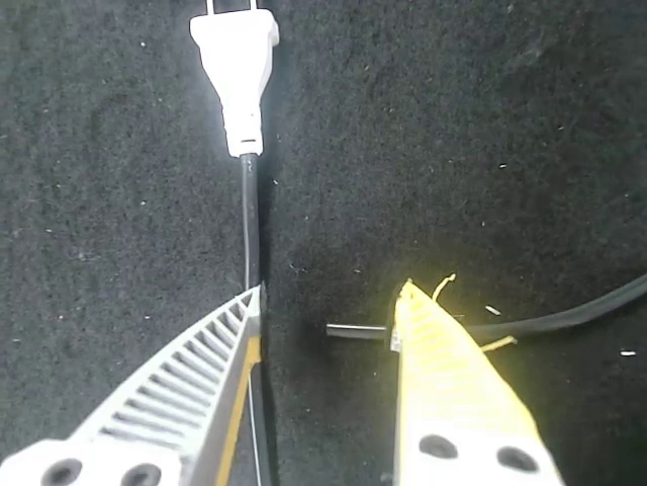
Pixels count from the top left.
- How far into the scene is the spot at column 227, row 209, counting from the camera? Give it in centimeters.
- Somewhere near 14.1 cm.
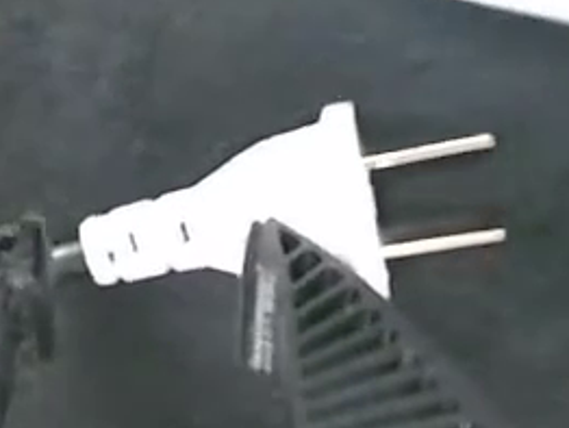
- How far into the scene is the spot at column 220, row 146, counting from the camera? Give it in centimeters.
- Somewhere near 12.2 cm.
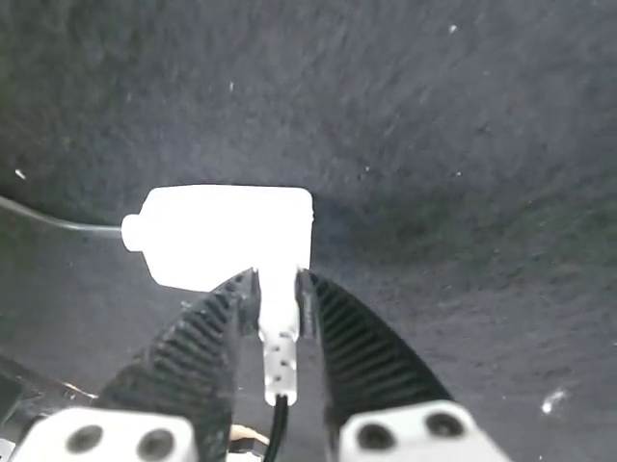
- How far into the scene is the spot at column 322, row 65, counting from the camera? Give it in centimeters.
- Somewhere near 10.4 cm.
